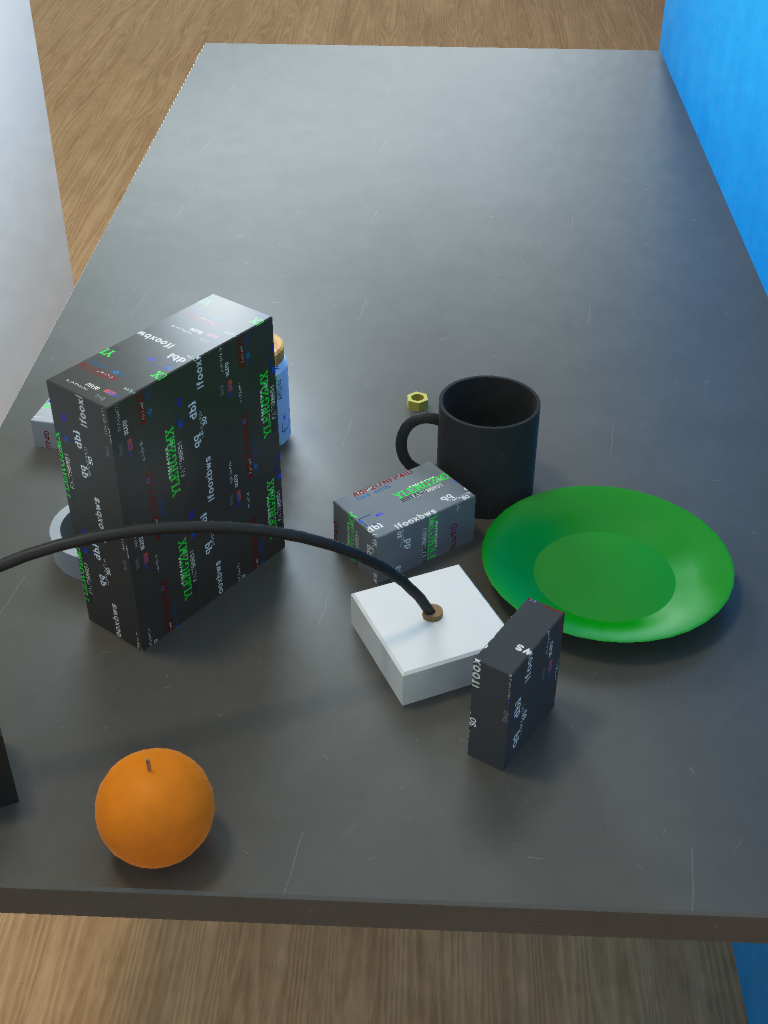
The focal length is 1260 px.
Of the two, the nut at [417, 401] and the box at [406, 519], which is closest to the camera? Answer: It's the box.
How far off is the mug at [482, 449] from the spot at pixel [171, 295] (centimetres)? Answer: Best guess: 53.9 centimeters.
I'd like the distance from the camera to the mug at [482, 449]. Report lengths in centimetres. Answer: It's 105.6 centimeters away.
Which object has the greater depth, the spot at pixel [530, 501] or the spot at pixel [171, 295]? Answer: The spot at pixel [171, 295] is the farther one.
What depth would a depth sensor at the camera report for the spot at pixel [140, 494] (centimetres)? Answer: Estimated at 89.1 centimeters.
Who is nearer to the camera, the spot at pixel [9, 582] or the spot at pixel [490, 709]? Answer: the spot at pixel [490, 709]
